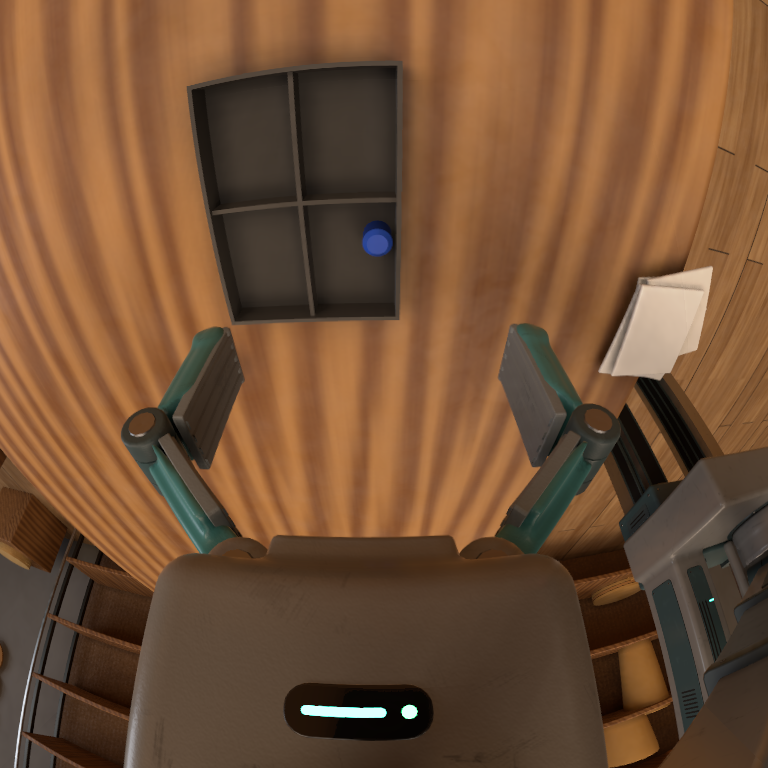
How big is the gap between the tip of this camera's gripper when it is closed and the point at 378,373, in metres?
0.215

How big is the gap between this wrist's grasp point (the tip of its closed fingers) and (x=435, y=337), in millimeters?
197

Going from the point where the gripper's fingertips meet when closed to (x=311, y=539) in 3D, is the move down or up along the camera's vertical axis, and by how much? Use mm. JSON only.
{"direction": "down", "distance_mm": 38}

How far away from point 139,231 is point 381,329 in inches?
8.56

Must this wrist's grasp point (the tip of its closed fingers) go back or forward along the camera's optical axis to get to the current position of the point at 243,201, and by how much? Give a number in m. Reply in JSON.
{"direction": "forward", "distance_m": 0.102}

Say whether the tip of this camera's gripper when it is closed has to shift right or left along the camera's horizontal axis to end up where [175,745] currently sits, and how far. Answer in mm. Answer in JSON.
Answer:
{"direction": "left", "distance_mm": 23}

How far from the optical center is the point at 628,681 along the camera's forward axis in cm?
161.4

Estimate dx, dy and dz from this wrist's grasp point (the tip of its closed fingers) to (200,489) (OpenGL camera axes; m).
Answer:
(-0.036, -0.036, 0.058)

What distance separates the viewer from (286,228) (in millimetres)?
255

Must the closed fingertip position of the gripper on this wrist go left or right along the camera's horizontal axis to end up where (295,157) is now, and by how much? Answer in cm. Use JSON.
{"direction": "left", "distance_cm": 4.9}

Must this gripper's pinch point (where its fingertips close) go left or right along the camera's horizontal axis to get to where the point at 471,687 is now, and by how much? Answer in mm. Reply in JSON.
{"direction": "right", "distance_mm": 16}

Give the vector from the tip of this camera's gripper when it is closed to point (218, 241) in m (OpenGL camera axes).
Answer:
(-0.111, 0.088, -0.106)

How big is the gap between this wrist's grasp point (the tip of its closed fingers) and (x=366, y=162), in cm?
16.1

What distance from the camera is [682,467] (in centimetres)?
77.6

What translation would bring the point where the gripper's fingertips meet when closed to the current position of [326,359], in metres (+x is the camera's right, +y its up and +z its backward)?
(-0.046, 0.010, -0.203)

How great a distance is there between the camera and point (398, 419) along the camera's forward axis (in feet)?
1.285

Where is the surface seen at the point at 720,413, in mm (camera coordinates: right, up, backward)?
(1872, -164, -1584)

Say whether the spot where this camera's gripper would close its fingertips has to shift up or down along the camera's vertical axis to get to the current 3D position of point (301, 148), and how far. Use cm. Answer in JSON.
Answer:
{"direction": "up", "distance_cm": 13.9}

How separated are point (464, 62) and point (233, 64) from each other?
0.147 metres
